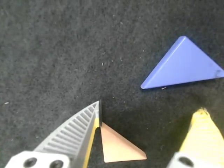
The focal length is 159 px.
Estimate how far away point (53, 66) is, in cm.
11.5
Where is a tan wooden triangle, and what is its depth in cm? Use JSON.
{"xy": [117, 147], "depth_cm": 11.6}
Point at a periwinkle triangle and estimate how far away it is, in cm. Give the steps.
Position in the image: (185, 66)
Edges: (176, 40), (182, 83)
Size in the image = √((182 - 176)² + (83 - 40)²) = 43 px
Real size ≈ 3.0 cm
Distance = focal length × real size / size in the image = 159 × 3.0 / 43 = 11.1 cm
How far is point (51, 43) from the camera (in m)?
0.112
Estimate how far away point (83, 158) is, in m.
0.083
